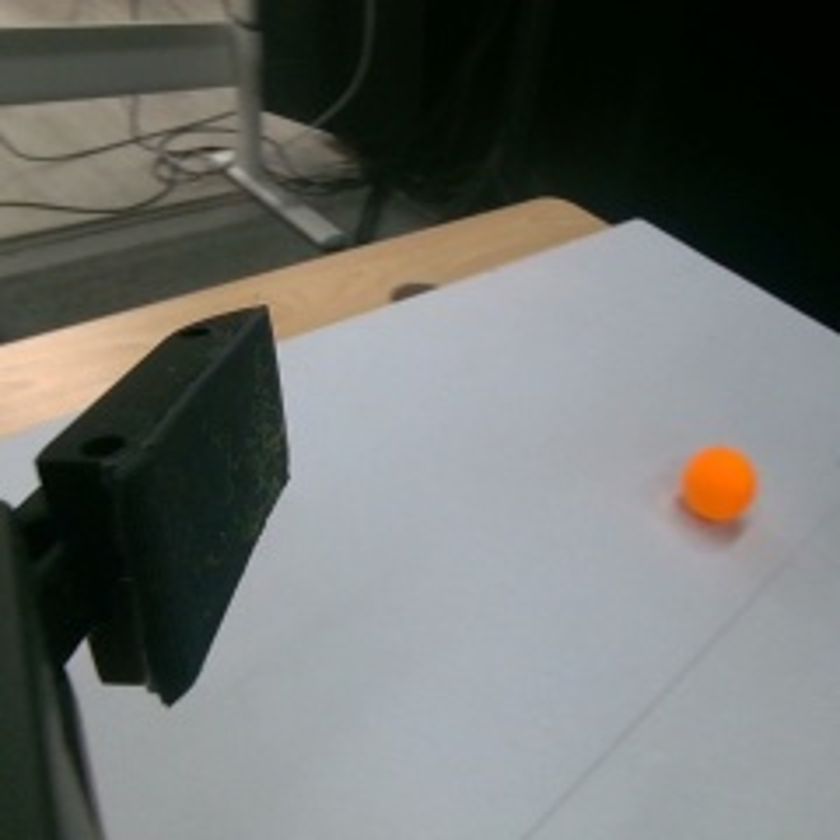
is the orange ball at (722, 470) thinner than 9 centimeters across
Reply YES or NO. YES
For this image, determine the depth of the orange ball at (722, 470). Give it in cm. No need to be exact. 40
